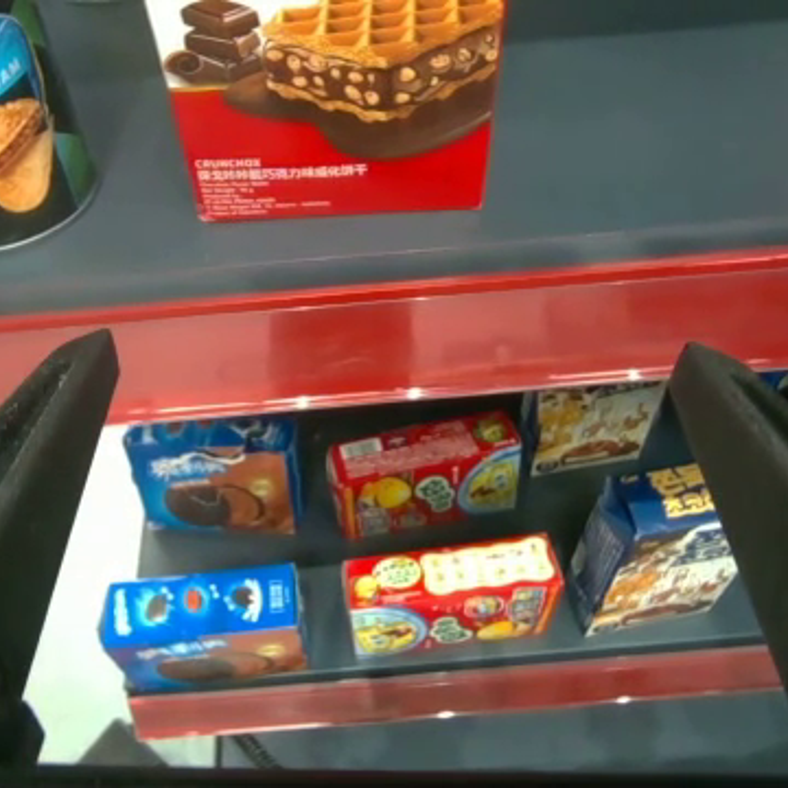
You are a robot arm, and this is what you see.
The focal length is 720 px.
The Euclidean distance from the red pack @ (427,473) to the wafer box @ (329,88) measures 39.3 cm.
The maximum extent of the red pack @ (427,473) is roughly 14.9 cm.
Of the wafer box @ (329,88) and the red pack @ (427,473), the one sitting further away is the red pack.
